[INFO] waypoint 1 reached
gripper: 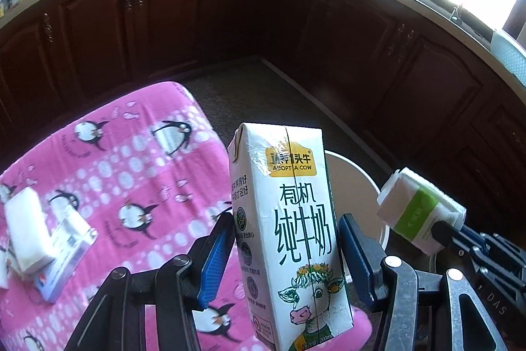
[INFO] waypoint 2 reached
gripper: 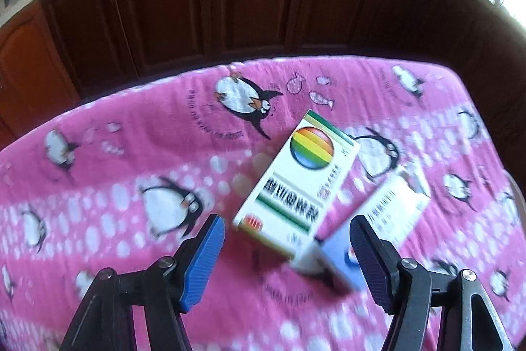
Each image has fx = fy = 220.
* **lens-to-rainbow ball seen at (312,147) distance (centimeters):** 16.1
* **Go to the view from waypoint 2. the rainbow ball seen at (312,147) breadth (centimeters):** 3.3
